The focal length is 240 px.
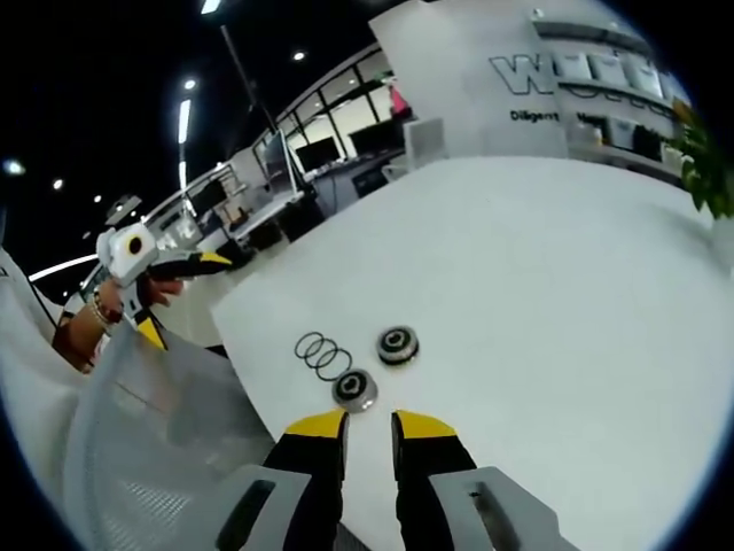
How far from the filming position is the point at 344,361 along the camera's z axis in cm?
26.6

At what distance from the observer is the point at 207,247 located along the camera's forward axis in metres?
3.23

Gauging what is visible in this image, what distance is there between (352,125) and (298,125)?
56.11 inches

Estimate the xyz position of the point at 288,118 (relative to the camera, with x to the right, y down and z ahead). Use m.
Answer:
(-1.702, -3.655, 3.895)

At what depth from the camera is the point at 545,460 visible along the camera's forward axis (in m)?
0.11

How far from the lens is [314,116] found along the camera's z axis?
3577mm

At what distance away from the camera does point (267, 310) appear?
42.3 centimetres

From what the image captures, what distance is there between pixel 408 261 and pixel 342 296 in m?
0.12

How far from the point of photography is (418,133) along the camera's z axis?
1432 millimetres

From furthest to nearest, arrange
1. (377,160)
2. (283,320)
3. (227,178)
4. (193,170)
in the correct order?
(227,178) → (193,170) → (377,160) → (283,320)

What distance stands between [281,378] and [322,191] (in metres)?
2.21

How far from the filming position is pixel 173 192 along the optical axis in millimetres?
4044

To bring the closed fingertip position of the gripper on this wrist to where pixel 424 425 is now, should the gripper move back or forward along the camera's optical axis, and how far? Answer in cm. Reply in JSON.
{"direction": "back", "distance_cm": 3.8}

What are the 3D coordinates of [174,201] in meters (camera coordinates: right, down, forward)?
(-4.728, -2.234, 4.146)

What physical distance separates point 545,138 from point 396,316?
118.4cm

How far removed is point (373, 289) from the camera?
0.36 metres

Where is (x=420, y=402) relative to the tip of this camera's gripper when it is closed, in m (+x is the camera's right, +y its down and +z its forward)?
(0.041, 0.034, 0.070)

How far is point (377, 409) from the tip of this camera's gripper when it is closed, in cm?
9.1

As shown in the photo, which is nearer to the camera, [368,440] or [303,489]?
[303,489]

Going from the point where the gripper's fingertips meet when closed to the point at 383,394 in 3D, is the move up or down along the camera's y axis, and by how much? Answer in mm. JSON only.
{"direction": "down", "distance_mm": 34}

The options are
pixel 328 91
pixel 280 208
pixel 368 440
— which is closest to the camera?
pixel 368 440

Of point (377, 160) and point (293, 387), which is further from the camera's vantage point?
point (377, 160)

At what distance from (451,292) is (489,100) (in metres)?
2.48

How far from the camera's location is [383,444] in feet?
0.57

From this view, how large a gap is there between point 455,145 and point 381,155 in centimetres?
79.3

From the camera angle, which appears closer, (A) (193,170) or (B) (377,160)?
(B) (377,160)

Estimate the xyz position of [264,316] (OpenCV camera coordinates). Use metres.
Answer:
(-0.192, 0.041, 0.411)
